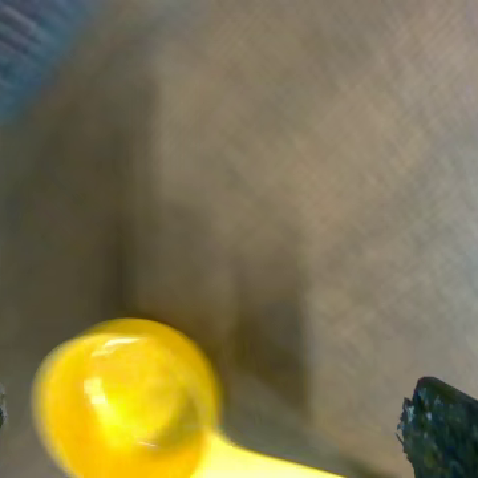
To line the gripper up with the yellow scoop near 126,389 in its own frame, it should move 3.3 cm to the left and 5.9 cm down.
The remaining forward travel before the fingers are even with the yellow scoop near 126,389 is 6.3 cm.
